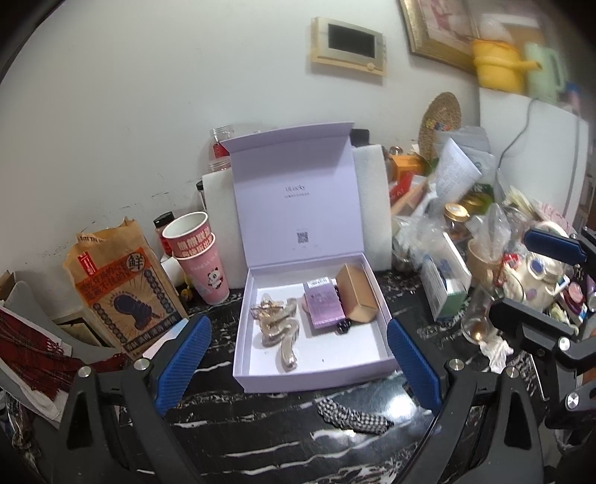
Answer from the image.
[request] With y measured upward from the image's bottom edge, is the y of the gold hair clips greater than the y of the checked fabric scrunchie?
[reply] yes
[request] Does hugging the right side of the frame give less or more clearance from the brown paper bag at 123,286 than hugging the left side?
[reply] more
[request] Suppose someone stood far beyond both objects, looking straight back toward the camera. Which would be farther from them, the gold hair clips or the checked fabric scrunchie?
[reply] the checked fabric scrunchie
